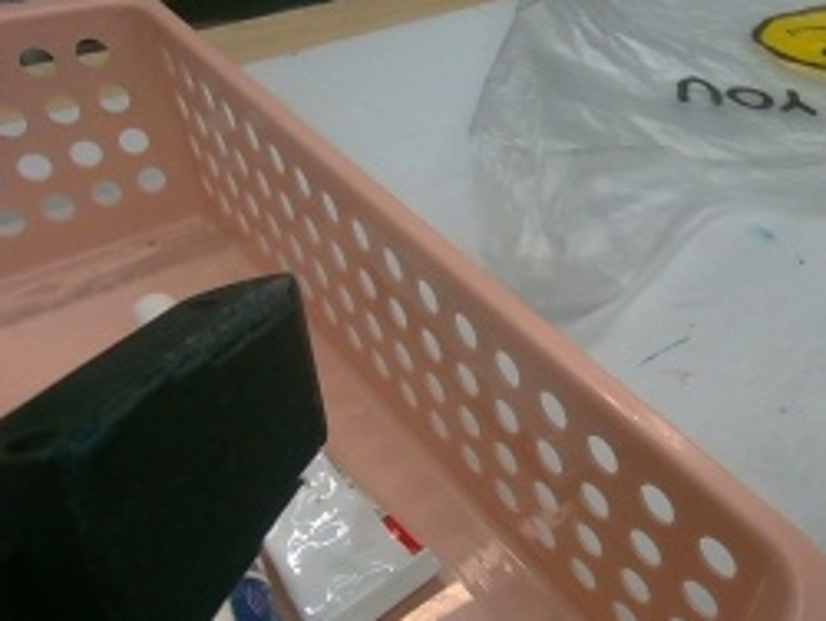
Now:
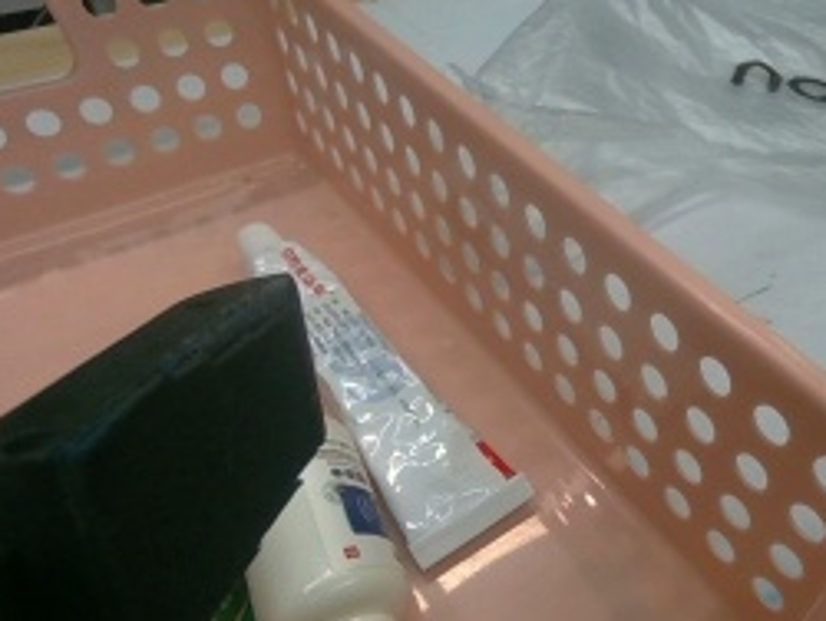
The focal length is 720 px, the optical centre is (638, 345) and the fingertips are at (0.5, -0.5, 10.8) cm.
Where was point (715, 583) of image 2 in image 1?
out of view
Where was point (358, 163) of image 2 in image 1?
[263, 228]
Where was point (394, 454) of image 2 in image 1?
[294, 534]
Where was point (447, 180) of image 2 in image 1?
[344, 250]
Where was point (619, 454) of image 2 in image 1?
[527, 524]
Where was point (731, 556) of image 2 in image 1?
out of view
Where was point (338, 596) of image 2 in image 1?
out of view
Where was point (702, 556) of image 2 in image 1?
out of view
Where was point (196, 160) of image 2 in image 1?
[94, 226]
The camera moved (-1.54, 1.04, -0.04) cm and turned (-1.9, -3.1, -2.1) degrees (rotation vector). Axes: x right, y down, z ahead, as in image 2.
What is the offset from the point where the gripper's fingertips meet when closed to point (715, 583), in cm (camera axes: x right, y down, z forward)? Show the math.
Same point in image 1: out of view, so can't triangulate
Estimated depth: about 17.8 cm
Right of the camera = (x - centre x) * depth / focal length = (715 - 638) * 17.8 / 720 = 1.9 cm
Down from the camera = (y - centre y) * depth / focal length = (583 - 345) * 17.8 / 720 = 5.9 cm
Offset = (right, down, depth) - fingertips = (1.9, 5.9, 17.8) - (0.5, -0.5, 10.8) = (1.4, 6.4, 7.0) cm
If I closed now, would that point be between the fingertips? no
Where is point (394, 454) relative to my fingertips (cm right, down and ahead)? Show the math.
Same point in image 1: (294, 534)
Lens distortion: small
With the camera's turn undone = (294, 534) rotated by (1.9, 3.1, 2.1) degrees = (337, 493)
Disparity in x = 337 - 394 = -57 px
Pixels from centre = 337 - 638 = -301 px
Depth = (focal length * move right - pixels from centre * move ahead) / disparity = (720 * (-1.54) - (-301) * (-0.04)) / (-57) = (-1108.8 - 12.04) / (-57) = -1120.84 / (-57) = 19.7 cm
Right of the camera = (x - centre x) * depth / focal length = (394 - 638) * 19.7 / 720 = -6.7 cm
Down from the camera = (y - centre y) * depth / focal length = (454 - 345) * 19.7 / 720 = 3.0 cm
Offset = (right, down, depth) - fingertips = (-6.7, 3.0, 19.7) - (0.5, -0.5, 10.8) = (-7.2, 3.5, 8.9) cm
If I closed now, would that point be between the fingertips? no
